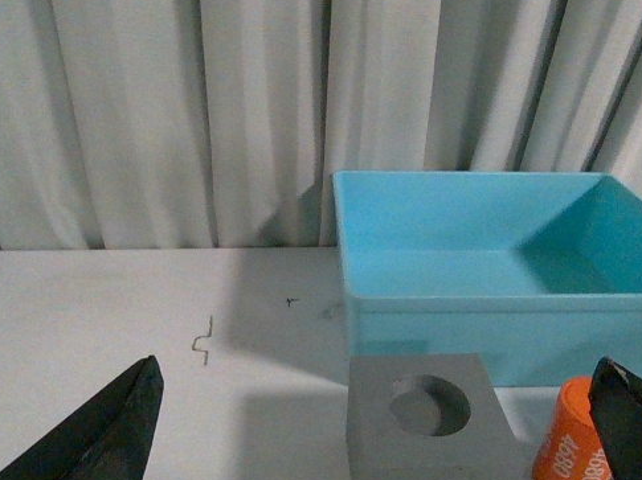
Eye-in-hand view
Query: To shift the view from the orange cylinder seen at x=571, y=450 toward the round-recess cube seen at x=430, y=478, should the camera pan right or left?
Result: left
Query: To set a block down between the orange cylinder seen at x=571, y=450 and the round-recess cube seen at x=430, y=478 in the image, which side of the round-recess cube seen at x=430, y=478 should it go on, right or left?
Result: right
